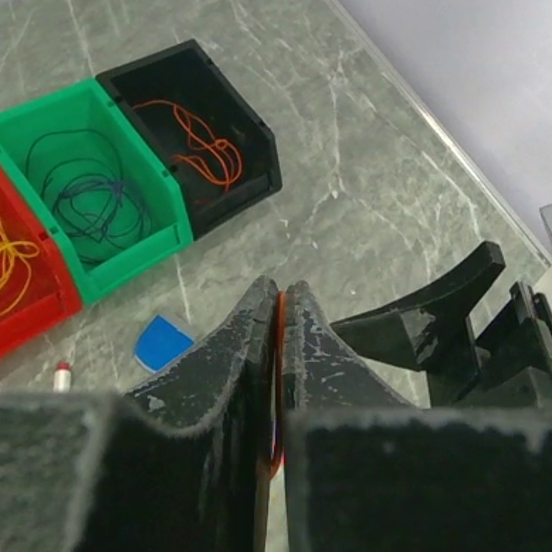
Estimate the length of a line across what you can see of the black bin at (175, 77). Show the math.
Real size ≈ 18.5 cm
Edges: (152, 54), (247, 208)
Apparent size = √((247 − 152)² + (208 − 54)²) = 181 px
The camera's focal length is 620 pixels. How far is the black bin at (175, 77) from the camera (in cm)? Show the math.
Depth = focal length × real size / apparent size = 620 × 18.5 / 181 = 63.4 cm
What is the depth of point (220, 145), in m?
0.687
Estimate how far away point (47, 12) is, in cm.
70.4
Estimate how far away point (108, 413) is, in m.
0.034
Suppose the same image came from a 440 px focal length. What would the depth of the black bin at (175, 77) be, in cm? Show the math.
Depth = focal length × real size / apparent size = 440 × 18.5 / 181 = 45.0 cm
